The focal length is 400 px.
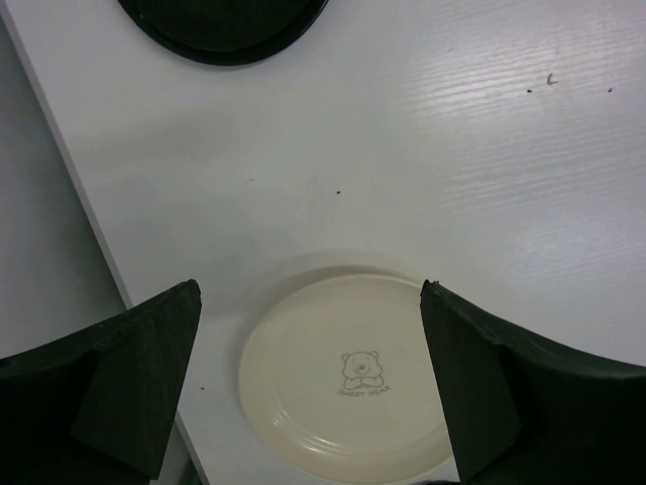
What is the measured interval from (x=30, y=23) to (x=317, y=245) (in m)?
0.24

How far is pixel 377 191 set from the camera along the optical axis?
286 millimetres

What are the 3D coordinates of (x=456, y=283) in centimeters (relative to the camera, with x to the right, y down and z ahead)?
(10.0, 3.1, 30.4)

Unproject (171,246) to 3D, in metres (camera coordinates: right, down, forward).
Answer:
(-0.121, 0.002, 0.307)

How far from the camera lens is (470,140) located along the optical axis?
272mm

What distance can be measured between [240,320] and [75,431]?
0.818ft

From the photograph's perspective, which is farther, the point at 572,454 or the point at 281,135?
the point at 281,135

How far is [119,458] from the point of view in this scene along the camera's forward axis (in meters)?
0.09

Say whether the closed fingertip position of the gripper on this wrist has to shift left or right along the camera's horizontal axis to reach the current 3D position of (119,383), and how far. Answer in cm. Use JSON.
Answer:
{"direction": "left", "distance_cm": 4.2}

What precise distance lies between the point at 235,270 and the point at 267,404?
12.7 cm

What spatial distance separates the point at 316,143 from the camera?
0.28 metres

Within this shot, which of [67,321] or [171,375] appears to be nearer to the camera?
[171,375]

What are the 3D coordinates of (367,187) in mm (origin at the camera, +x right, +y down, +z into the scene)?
(30, -40, 285)

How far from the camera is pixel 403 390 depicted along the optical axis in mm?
336

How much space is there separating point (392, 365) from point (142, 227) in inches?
8.97

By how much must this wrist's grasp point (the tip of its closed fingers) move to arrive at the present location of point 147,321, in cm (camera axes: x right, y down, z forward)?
(-4.2, 0.3, -4.2)

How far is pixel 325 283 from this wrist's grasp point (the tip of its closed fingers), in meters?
0.16

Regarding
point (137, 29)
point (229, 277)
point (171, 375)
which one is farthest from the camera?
point (229, 277)

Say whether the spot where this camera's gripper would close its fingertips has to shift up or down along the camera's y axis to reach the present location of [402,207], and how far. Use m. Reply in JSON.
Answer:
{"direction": "up", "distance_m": 0.044}

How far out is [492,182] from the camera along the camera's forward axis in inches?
11.02

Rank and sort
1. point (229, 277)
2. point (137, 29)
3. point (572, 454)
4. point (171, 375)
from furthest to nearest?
point (229, 277) > point (137, 29) > point (171, 375) > point (572, 454)

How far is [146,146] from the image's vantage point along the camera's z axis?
0.931 feet

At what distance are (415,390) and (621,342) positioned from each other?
0.551ft

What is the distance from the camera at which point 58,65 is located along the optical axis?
26.9cm

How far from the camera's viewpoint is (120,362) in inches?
3.65

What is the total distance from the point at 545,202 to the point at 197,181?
253mm
